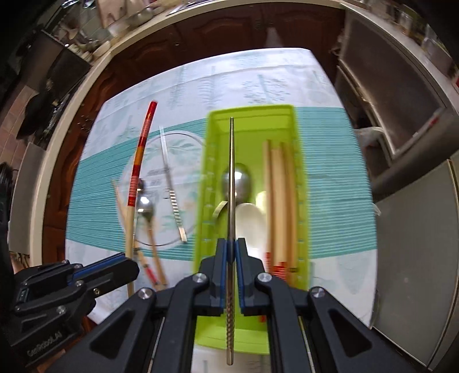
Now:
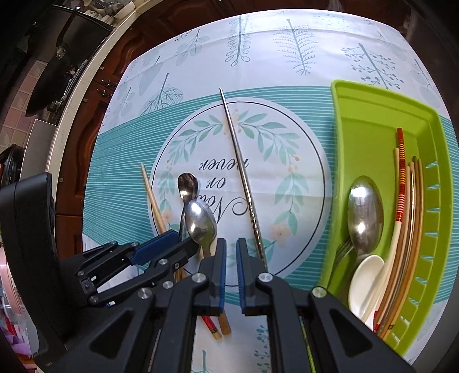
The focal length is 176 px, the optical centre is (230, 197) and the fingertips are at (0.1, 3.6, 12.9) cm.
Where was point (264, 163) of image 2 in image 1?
[180, 167]
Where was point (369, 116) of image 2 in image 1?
[244, 127]
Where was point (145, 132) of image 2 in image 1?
[115, 157]
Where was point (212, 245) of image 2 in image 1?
[153, 220]
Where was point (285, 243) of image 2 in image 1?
[192, 211]
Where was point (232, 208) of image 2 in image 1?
[163, 195]
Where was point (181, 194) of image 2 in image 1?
[135, 192]
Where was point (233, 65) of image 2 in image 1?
[170, 109]
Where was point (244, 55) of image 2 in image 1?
[178, 101]
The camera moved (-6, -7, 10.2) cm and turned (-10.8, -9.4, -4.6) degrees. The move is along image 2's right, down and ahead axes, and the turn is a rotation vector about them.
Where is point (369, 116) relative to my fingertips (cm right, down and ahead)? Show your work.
Match in image 1: (244, 127)
Lens distortion: too large to triangulate
Depth ≈ 11.0 cm
Right of the camera ≈ 12.8 cm
Down from the camera ≈ -7.4 cm
From the fingertips = (right, down, depth) − fingertips = (12.8, -7.4, 11.0) − (0.1, 3.6, 12.9) = (12.7, -11.0, -1.9) cm
Between the fingers? no
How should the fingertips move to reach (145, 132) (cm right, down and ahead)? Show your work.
Match in image 1: (115, 157)
Lens distortion: too large to triangulate
Depth ≈ 23.0 cm
Right of the camera ≈ -12.9 cm
Down from the camera ≈ -9.9 cm
From the fingertips = (right, down, depth) − fingertips = (-12.9, -9.9, 23.0) − (0.1, 3.6, 12.9) = (-13.0, -13.5, 10.1) cm
Between the fingers? no
